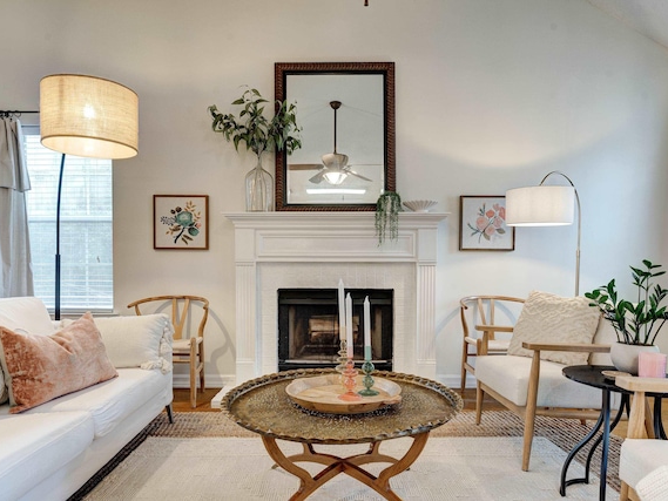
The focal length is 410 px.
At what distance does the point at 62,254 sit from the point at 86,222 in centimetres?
34

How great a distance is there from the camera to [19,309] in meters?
2.15

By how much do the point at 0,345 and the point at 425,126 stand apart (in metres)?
3.14

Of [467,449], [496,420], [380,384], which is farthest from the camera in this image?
[496,420]

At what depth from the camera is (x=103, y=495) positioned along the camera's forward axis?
71.6 inches

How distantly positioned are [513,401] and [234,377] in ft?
7.43

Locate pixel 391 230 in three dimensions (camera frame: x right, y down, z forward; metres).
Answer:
(0.46, -0.16, 3.28)

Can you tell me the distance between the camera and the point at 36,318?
2.21m

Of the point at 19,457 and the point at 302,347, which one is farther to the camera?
the point at 302,347

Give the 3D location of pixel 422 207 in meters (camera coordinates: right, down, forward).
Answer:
(0.70, -0.34, 3.25)

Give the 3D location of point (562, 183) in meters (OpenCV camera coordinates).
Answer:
(1.94, -0.57, 3.47)

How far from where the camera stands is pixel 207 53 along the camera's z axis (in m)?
3.47

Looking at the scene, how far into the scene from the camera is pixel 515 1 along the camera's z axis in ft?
11.3

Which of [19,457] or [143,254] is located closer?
[19,457]

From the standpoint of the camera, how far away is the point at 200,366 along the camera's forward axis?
3201mm

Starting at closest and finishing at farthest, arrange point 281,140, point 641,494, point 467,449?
point 641,494, point 467,449, point 281,140

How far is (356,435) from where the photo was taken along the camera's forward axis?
4.42 ft

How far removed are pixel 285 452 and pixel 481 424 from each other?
1282 mm

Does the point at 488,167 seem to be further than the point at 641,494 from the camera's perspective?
Yes

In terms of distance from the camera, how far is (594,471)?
2.05 meters

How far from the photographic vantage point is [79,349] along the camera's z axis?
6.29 ft

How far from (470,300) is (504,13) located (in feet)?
7.98

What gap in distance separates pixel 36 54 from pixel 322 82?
95.3 inches
